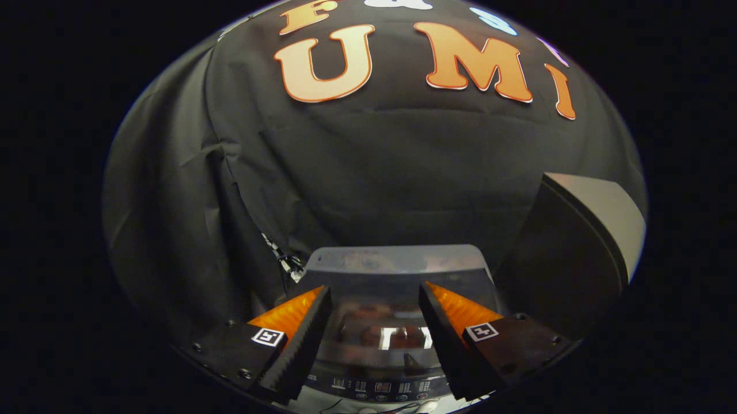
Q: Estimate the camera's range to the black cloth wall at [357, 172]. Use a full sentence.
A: In camera coordinates, the black cloth wall at [357, 172] has a depth of 0.615 m.
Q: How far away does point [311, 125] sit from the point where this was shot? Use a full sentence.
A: The camera sees point [311, 125] at a depth of 0.529 m.
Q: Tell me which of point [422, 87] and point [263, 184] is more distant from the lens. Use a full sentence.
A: Comparing point [263, 184] and point [422, 87], the more distant object is point [263, 184].
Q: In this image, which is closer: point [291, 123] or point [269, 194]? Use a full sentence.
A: Looking at point [291, 123] and point [269, 194], what sits nearer the lens is point [291, 123].
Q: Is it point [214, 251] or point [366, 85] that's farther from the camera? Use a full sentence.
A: Looking at point [214, 251] and point [366, 85], the one further back is point [214, 251].
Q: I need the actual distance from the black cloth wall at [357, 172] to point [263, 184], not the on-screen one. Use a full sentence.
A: The black cloth wall at [357, 172] and point [263, 184] are 0.388 m apart.
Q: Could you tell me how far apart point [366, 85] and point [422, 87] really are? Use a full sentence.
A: distance from point [366, 85] to point [422, 87] is roughly 0.162 m
